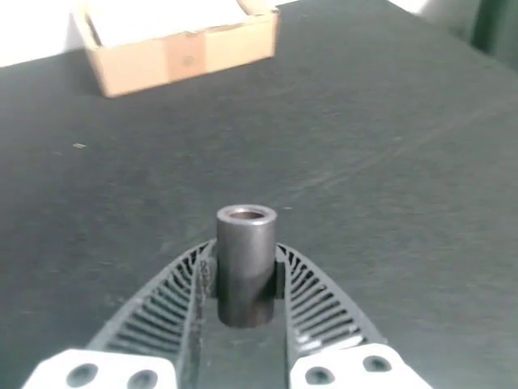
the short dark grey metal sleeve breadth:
0.02m
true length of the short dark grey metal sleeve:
0.04m
